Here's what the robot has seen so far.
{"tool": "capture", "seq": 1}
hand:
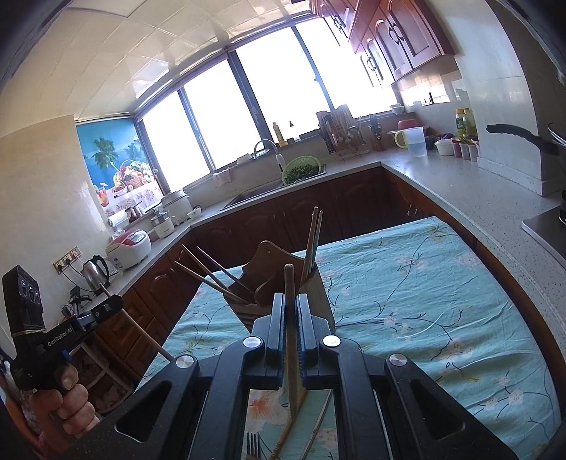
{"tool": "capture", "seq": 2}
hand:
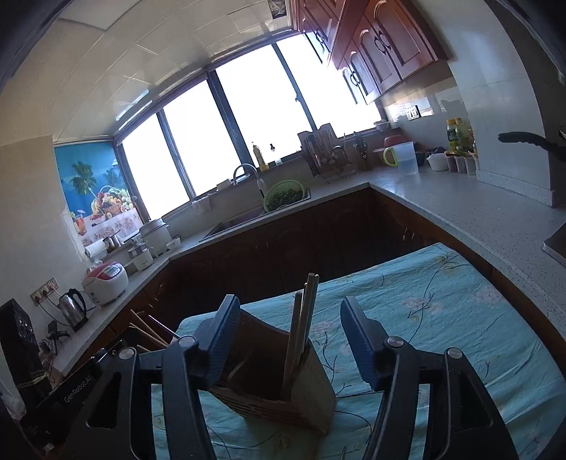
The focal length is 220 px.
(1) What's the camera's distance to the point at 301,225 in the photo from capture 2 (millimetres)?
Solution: 1247mm.
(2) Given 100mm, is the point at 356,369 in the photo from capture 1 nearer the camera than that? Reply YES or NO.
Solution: YES.
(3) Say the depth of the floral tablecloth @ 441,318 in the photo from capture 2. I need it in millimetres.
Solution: 277mm.
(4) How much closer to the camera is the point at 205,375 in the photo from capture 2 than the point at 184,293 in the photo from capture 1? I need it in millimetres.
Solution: 1275mm.
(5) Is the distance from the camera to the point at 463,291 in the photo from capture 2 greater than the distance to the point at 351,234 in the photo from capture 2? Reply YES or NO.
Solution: NO.
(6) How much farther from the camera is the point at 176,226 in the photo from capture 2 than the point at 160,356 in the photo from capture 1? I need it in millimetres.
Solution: 1477mm.
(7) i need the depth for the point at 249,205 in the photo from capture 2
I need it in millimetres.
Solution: 1763mm.
